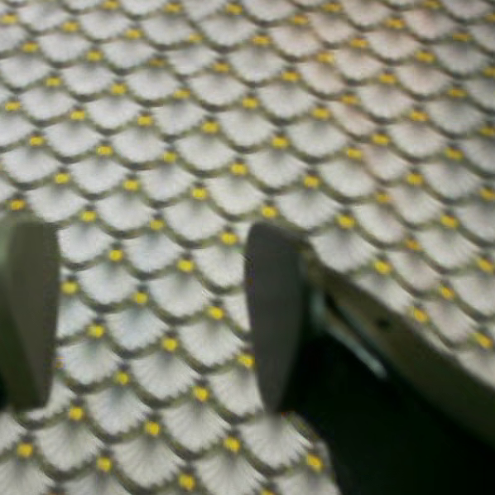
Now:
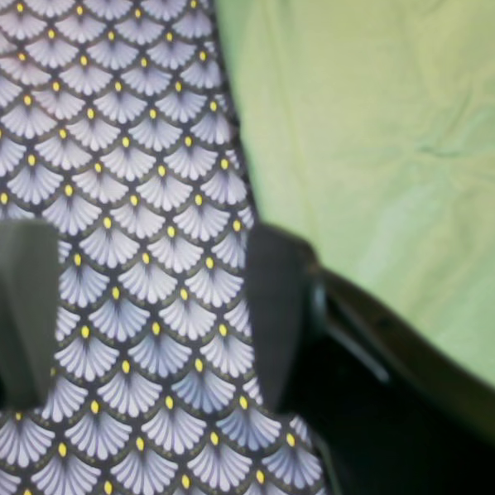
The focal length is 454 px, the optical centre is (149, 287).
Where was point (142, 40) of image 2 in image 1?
[486, 105]
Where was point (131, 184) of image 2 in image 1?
[447, 273]
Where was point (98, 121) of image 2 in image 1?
[419, 189]
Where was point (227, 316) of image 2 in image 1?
out of view
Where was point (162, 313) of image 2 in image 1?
hidden
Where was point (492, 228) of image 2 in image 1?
out of view
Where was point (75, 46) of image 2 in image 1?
[407, 98]
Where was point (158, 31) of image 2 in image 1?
out of view
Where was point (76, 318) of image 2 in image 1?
hidden
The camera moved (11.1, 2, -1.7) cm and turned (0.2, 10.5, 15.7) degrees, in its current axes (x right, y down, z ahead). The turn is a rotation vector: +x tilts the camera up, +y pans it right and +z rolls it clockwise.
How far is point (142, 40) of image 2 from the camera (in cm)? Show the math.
In image 1: (486, 105)
Lens distortion: small
Without the rotation = (486, 105) rotated by (-0.2, -10.5, -15.7) degrees = (319, 59)
Shift in x = 319 − 142 = 177 px
Pixels from centre = 319 − 149 = 170 px
Depth = (focal length × move right − pixels from centre × move ahead) / shift = (454 × 11.1 − 170 × (-1.7)) / 177 = (5039.4 − (-289)) / 177 = 5328.4 / 177 = 30.1 cm
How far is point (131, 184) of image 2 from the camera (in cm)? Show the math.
In image 1: (447, 273)
Lens distortion: small
Without the rotation = (447, 273) rotated by (-0.2, -10.5, -15.7) degrees = (328, 214)
Shift in x = 328 − 131 = 197 px
Pixels from centre = 328 − 149 = 179 px
Depth = (focal length × move right − pixels from centre × move ahead) / shift = (454 × 11.1 − 179 × (-1.7)) / 197 = (5039.4 − (-304.3)) / 197 = 5343.7 / 197 = 27.1 cm
